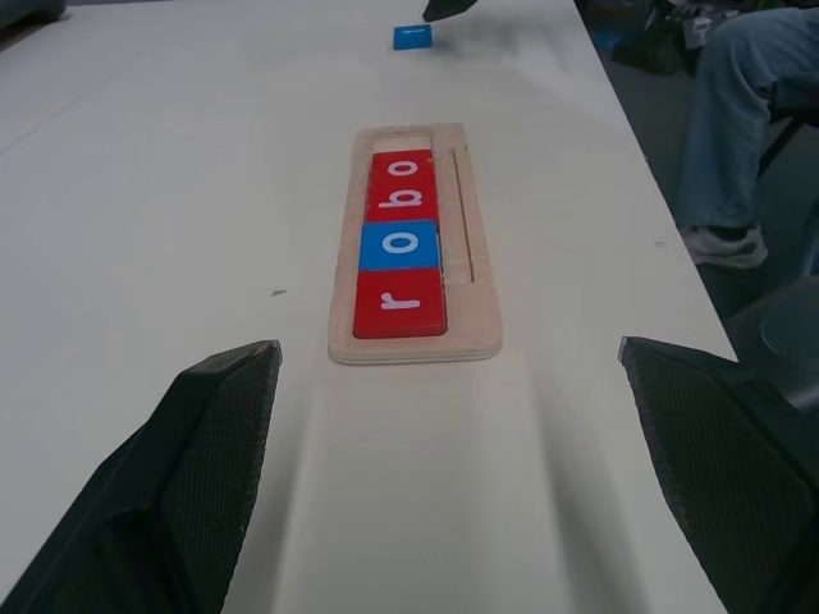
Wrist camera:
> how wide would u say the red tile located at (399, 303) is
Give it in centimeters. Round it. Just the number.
3
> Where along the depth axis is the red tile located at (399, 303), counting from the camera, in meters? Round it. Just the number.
0.17
